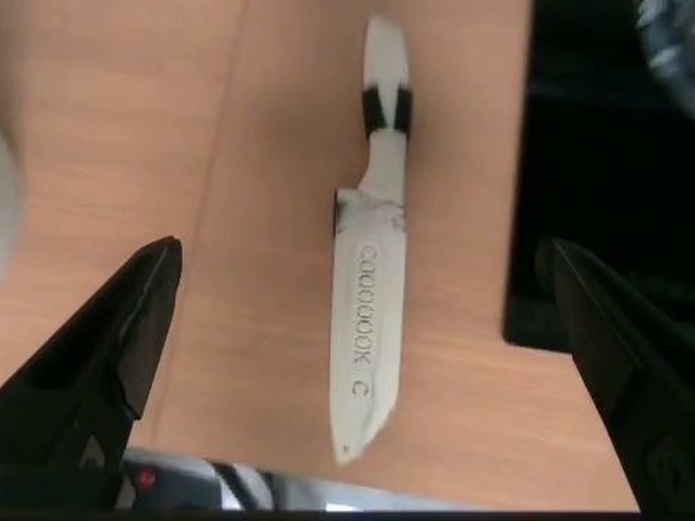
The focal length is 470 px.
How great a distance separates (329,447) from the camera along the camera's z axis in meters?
0.276

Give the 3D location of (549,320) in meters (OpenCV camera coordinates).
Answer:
(0.122, 0.037, 0.292)

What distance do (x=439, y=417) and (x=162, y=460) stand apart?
0.542 ft

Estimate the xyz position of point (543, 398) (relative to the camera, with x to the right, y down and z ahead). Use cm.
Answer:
(11.6, 8.2, 28.5)

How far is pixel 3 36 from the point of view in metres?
0.328

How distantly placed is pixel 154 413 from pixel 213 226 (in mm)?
120

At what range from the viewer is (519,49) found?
33.2 cm

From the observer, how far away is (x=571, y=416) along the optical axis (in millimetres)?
283

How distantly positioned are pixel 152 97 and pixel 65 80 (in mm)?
64

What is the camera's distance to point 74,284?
0.294m

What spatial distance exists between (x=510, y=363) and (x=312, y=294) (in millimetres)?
127

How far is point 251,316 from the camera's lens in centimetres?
29.1

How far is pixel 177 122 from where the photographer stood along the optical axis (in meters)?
0.319

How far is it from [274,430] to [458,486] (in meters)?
0.111

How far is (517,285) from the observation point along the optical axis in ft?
0.971

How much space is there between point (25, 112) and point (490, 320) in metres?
0.342

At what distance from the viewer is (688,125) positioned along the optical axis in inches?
12.54

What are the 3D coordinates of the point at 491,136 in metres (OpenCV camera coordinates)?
(0.095, -0.082, 0.318)
